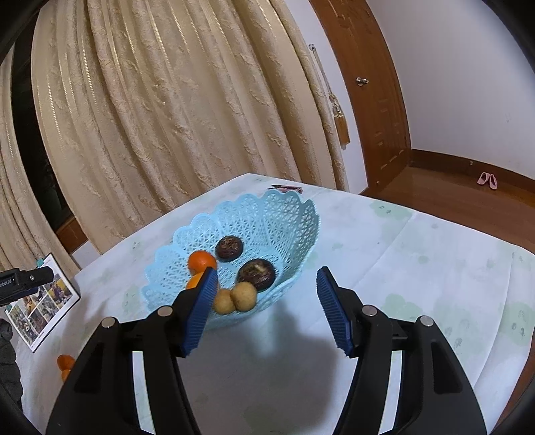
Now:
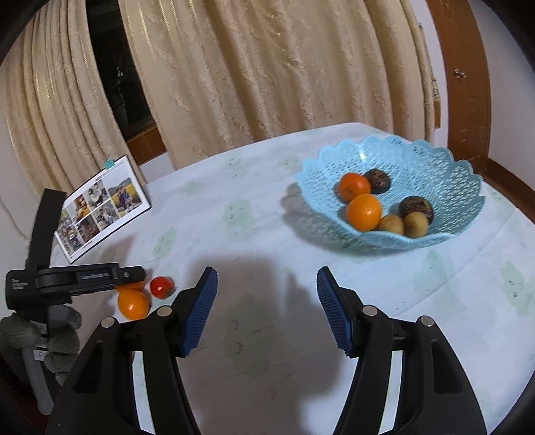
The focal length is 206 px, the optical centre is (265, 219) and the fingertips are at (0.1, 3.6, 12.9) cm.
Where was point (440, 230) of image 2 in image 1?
[286, 279]
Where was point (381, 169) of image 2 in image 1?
[235, 234]
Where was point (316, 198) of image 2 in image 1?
[166, 284]
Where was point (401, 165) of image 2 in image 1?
[257, 222]
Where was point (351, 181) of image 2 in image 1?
[193, 260]
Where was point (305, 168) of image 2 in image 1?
[157, 257]
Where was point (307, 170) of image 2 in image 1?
[160, 257]
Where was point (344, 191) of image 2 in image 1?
[192, 270]
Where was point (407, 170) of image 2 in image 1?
[263, 225]
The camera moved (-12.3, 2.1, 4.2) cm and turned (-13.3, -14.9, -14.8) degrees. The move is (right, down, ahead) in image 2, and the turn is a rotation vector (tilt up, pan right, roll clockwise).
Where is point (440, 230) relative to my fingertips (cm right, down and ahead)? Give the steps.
Same point in image 1: (286, 279)
Lens distortion: too large to triangulate
Estimated depth: about 14.9 cm
Right of the camera: about 17.5 cm
Down from the camera: about 1.1 cm
Offset = (right, down, depth) - fingertips = (17.5, 1.1, 14.9) - (0.1, 3.6, 12.9) = (17.4, -2.5, 2.0) cm
Would the fingertips close on that exact spot? no
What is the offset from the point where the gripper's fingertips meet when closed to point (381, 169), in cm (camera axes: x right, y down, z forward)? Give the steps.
Same point in image 1: (235, 234)
Lens distortion: too large to triangulate
Estimated depth: about 25.7 cm
Right of the camera: about 16.7 cm
Down from the camera: about -7.2 cm
Offset = (right, down, depth) - fingertips = (16.7, -7.2, 25.7) - (0.1, 3.6, 12.9) = (16.6, -10.8, 12.8) cm
Would the fingertips close on that exact spot? no
